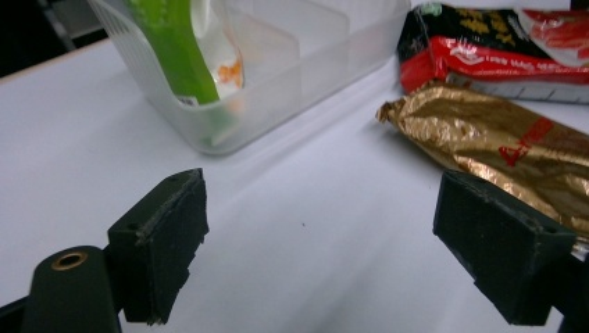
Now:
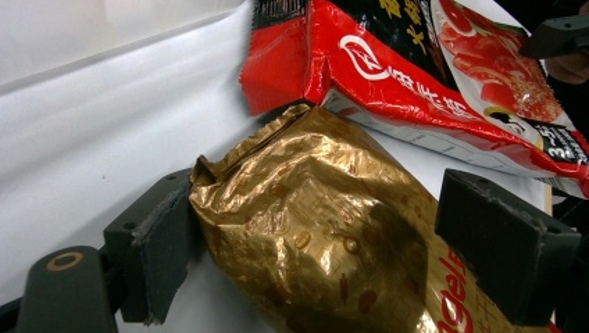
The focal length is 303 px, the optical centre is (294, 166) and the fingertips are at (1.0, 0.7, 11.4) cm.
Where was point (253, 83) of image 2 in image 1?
[406, 82]
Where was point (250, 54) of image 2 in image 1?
[402, 73]
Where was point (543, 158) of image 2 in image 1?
out of view
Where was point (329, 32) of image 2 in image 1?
[443, 49]
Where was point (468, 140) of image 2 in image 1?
[561, 80]
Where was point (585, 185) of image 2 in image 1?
out of view
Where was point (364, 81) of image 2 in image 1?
[469, 65]
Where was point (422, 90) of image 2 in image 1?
[517, 63]
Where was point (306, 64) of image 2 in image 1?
[432, 65]
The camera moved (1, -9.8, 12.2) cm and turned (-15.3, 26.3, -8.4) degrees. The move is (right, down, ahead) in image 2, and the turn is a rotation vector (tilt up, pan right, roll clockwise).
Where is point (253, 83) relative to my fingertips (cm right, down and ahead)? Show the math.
In image 1: (406, 82)
Lens distortion: small
With the camera's turn undone = (406, 82) rotated by (15.3, -26.3, 8.4) degrees = (283, 3)
Shift in y = 3 − 83 = -80 px
Pixels from centre = 3 − 166 = -163 px
Depth = (focal length × move down − pixels from centre × move ahead) / shift = (303 × (-9.8) − (-163) × 12.2) / (-80) = (-2969.4 − (-1988.6)) / (-80) = -980.8 / (-80) = 12.3 cm
Right of the camera = (x − centre x) × depth / focal length = (253 − 294) × 12.3 / 303 = -1.7 cm
Down from the camera = (y − centre y) × depth / focal length = (83 − 166) × 12.3 / 303 = -3.4 cm
Offset = (right, down, depth) − fingertips = (-1.7, -3.4, 12.3) − (1.0, 0.7, 11.4) = (-2.7, -4.1, 0.9) cm
If I closed now, would that point be between the fingertips? no
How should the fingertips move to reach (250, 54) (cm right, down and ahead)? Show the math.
In image 1: (402, 73)
Lens distortion: small
With the camera's turn undone = (402, 73) rotated by (15.3, -26.3, 8.4) degrees = (281, -9)
Shift in y = -9 − 54 = -63 px
Pixels from centre = -9 − 166 = -175 px
Depth = (focal length × move down − pixels from centre × move ahead) / shift = (303 × (-9.8) − (-175) × 12.2) / (-63) = (-2969.4 − (-2135)) / (-63) = -834.4 / (-63) = 13.2 cm
Right of the camera = (x − centre x) × depth / focal length = (250 − 294) × 13.2 / 303 = -1.9 cm
Down from the camera = (y − centre y) × depth / focal length = (54 − 166) × 13.2 / 303 = -4.9 cm
Offset = (right, down, depth) − fingertips = (-1.9, -4.9, 13.2) − (1.0, 0.7, 11.4) = (-2.9, -5.6, 1.8) cm
If I closed now, would that point be between the fingertips? no
